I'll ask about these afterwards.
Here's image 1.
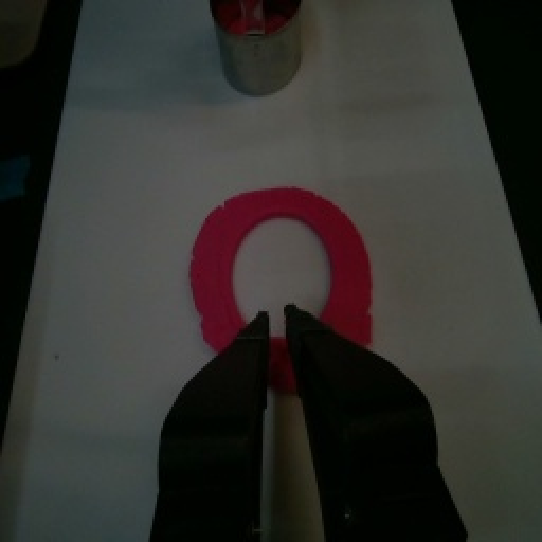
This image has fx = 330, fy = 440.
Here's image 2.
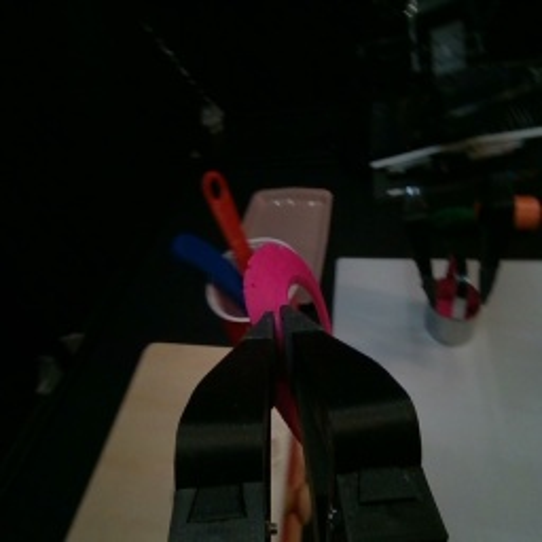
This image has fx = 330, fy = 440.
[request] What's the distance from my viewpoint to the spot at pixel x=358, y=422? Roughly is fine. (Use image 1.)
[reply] 7 centimetres.
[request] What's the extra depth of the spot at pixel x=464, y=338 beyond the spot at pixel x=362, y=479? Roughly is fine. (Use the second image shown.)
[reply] 30 centimetres.
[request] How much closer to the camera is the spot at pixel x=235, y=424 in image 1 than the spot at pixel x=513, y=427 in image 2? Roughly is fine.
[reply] 25 centimetres.
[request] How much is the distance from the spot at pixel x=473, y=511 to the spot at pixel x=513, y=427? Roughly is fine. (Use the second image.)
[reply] 8 centimetres.
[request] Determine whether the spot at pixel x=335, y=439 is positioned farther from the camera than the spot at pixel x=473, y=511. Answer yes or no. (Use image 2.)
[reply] No.
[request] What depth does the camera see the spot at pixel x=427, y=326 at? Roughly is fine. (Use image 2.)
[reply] 40 centimetres.
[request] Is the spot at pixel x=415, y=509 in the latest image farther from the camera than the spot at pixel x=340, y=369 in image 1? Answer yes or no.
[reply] No.
